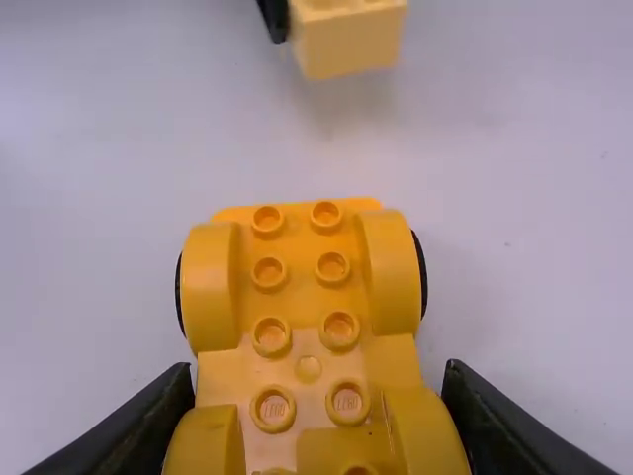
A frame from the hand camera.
Operator: How far is the fingertip position from the yellow block at (x=339, y=37)? Report lengths in cm.
Robot: Approximately 9.9 centimetres.
